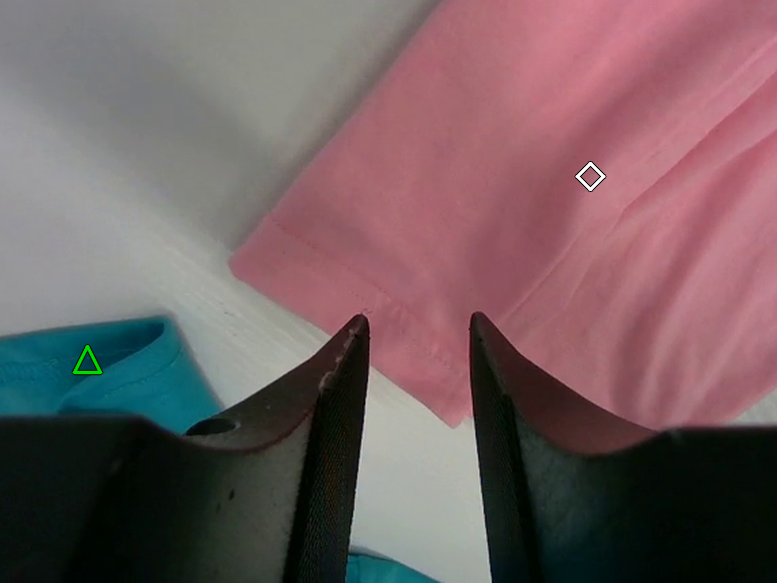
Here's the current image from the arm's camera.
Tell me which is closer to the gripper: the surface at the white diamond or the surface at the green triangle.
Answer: the surface at the white diamond
